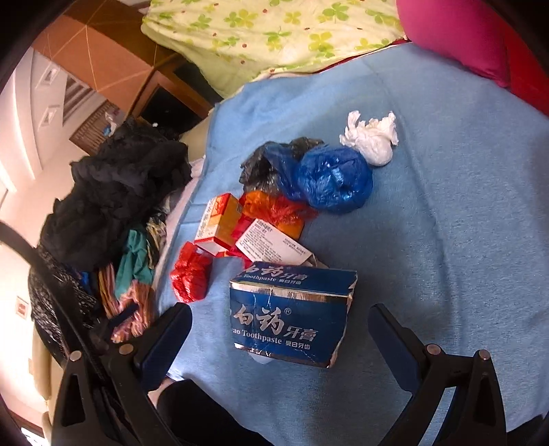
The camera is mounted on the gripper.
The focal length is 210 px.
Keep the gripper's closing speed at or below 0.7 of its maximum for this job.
**Question:** How far does the camera sit from the point at 230,256, in metres?
**Answer:** 0.298 m

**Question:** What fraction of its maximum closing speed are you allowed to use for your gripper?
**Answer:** At most 0.7

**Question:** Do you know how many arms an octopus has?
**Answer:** Eight

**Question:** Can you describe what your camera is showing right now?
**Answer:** I see a blue sheet seen at a tilt, with a toothpaste box, other small boxes and crumpled plastic bags on it, a pile of clothes to the left, and my dark gripper fingers at the bottom.

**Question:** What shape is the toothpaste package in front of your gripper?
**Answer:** A rectangular box

